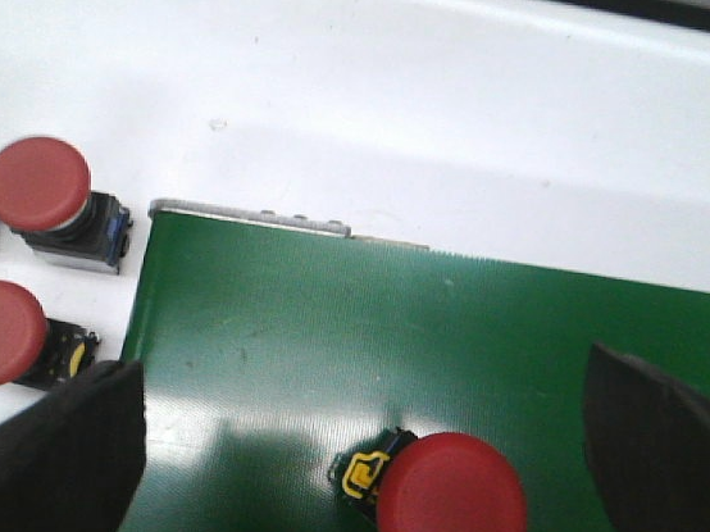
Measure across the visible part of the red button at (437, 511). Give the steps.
Actual size: about 3.9 cm
Opposite edges: (377, 511), (524, 511)
Apparent size = 524 - 377 = 147 px
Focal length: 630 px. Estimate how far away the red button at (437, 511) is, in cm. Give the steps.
Distance = focal length * actual size / apparent size = 630 * 3.9 / 147 = 16.7 cm
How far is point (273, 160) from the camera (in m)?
0.33
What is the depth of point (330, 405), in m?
0.23
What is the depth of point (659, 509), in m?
0.09
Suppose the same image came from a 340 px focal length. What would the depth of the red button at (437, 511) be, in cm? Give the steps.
Distance = focal length * actual size / apparent size = 340 * 3.9 / 147 = 9.0 cm
